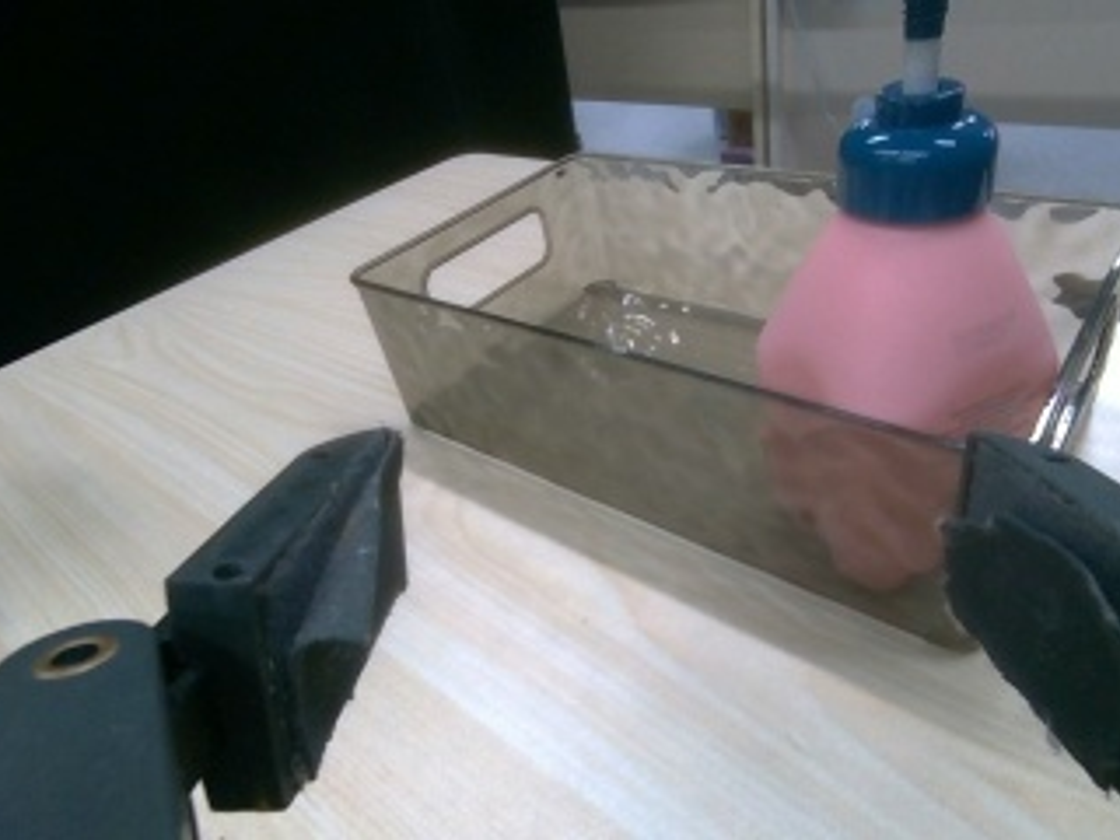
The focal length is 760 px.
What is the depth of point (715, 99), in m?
1.767
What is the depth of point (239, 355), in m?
0.447
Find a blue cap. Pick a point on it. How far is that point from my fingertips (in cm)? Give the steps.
Where the fingertips would meet: pixel (664, 464), depth: about 11.2 cm
Blue cap: pixel (918, 152), depth: about 17.7 cm
Ahead = object depth - fingertip depth = 17.7 - 11.2 = 6.5 cm
Right of the fingertips: about 6.4 cm
Down from the fingertips: about -6.9 cm
Straight-line distance = sqrt(ahead^2 + right^2 + down^2) = sqrt(6.5^2 + 6.4^2 + (-6.9)^2) = 11.4 cm
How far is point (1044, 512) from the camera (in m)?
0.081
